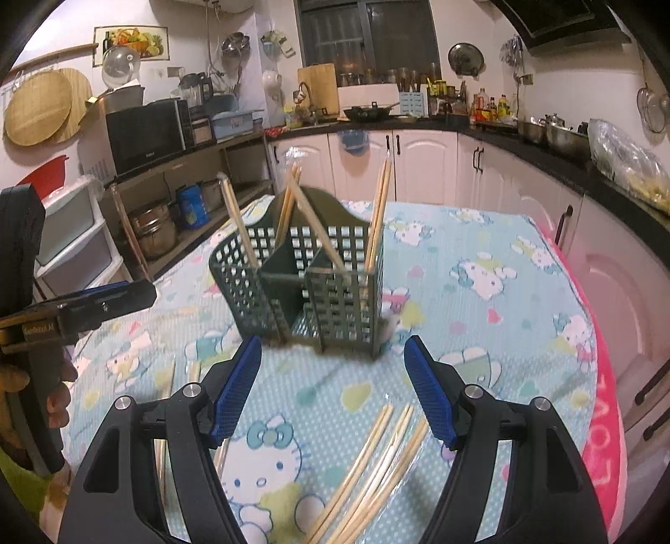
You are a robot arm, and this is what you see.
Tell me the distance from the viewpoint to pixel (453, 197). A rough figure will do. Approximately 59 inches
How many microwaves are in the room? One
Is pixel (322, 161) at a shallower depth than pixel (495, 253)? Nope
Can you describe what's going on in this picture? A gripper is held over a table with a cartoon-print cloth in a kitchen, facing a dark green basket and some wooden chopsticks.
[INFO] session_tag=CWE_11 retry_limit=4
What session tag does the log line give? The session tag is CWE_11.
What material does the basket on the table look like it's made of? It looks like it's made of plastic.
